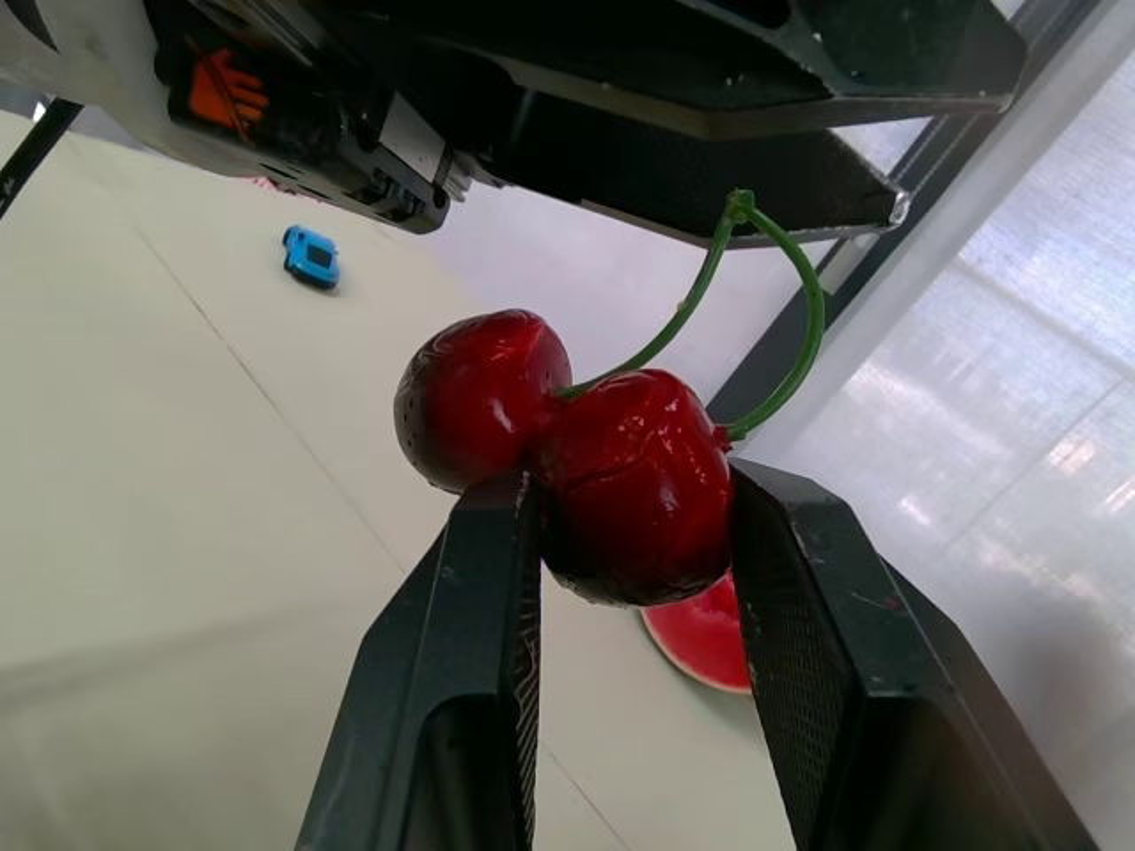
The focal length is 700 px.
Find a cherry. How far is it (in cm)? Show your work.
Pixel: (474, 399)
Edge pixels: (425, 476), (530, 312)
Size in pixels = √((530 - 425)² + (476 - 312)²) = 195 px
Actual size ≈ 3.0 cm
Distance from the camera = focal length × actual size / size in pixels = 700 × 3.0 / 195 = 10.8 cm
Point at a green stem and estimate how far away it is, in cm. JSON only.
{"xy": [738, 208], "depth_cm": 9.7}
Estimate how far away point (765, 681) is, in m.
0.08
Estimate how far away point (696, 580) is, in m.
0.09
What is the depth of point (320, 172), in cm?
9.4
